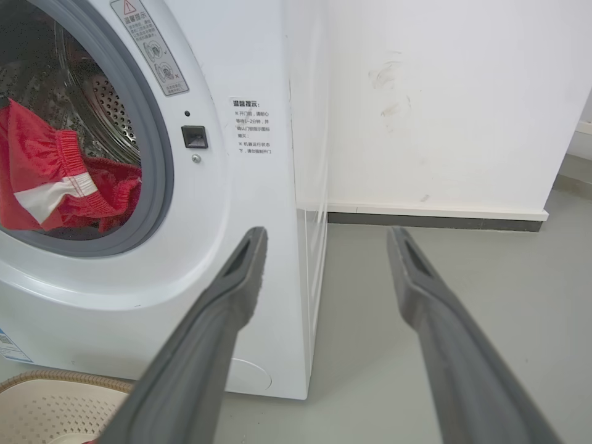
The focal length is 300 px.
1. Find the depth of the point at column 419, row 55.
28.1 inches
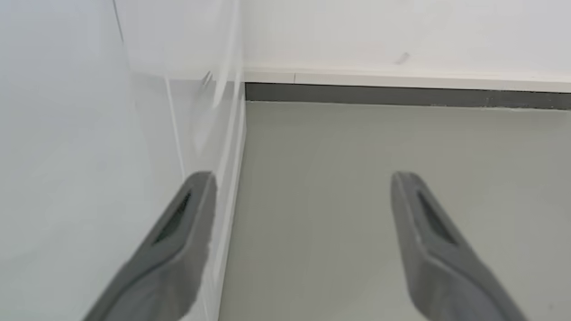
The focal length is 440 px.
2. Find the depth of the point at column 351, row 2.
31.0 inches
